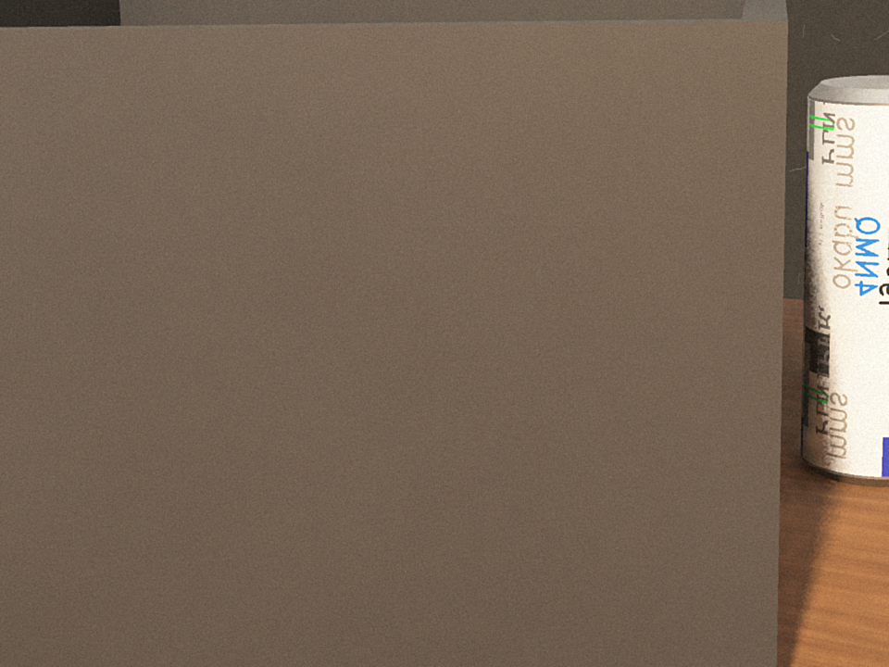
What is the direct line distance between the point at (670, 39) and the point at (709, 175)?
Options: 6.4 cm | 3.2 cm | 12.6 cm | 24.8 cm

3.2 cm

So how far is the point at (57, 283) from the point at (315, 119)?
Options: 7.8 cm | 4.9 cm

7.8 cm

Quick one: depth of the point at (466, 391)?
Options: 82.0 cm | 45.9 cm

45.9 cm

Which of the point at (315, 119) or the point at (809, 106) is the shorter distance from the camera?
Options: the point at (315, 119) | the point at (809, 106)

the point at (315, 119)

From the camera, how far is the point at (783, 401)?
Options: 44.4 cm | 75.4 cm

75.4 cm

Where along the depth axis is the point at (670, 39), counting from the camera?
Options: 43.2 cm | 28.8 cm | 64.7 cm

43.2 cm

